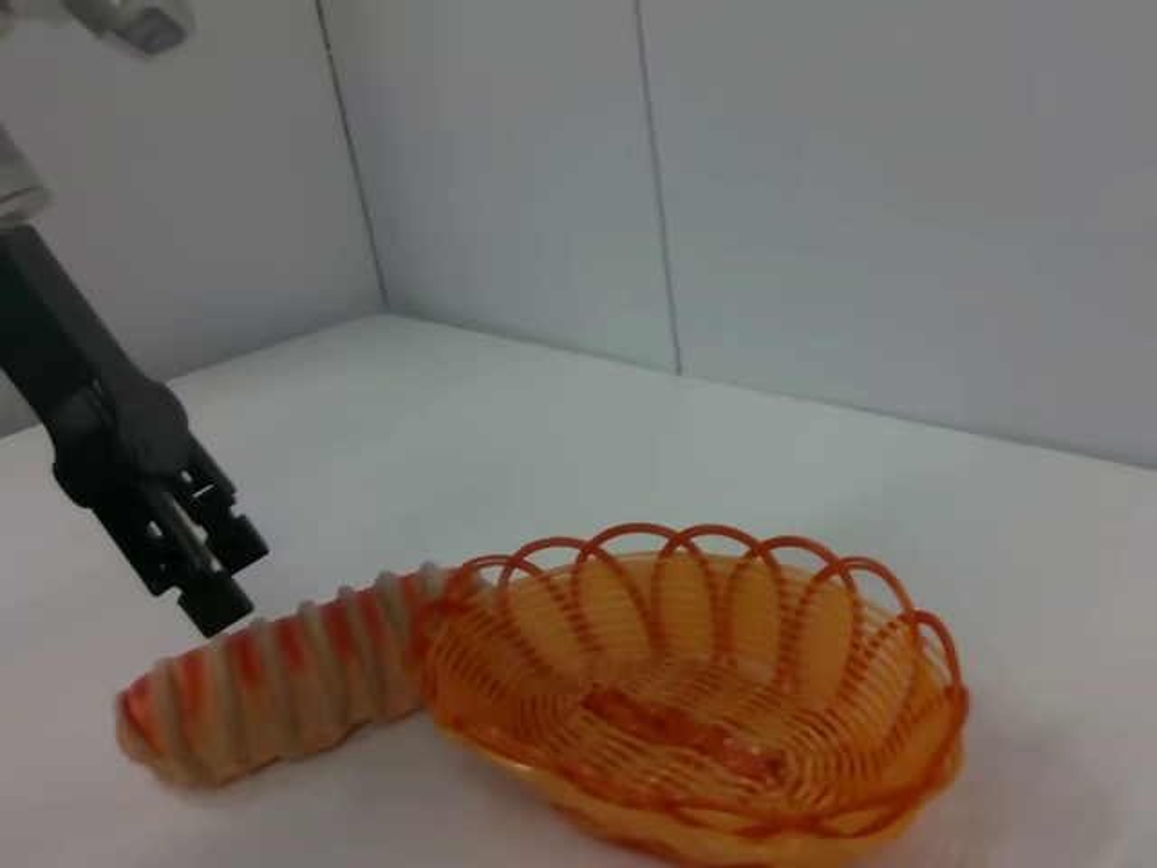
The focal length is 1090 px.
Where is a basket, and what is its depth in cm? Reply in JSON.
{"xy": [716, 709], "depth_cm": 37.3}
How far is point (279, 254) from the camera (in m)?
1.004
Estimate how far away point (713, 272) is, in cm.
68.2
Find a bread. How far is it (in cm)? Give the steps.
Pixel: (275, 691)
Endpoints: (270, 622), (316, 751)
Span in pixels = sqrt((316 - 270)^2 + (751 - 622)^2) = 137 px
Actual span ≈ 5.1 cm
Distance = focal length * actual span / span in pixels = 1090 * 5.1 / 137 = 40.6 cm
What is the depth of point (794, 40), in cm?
56.6
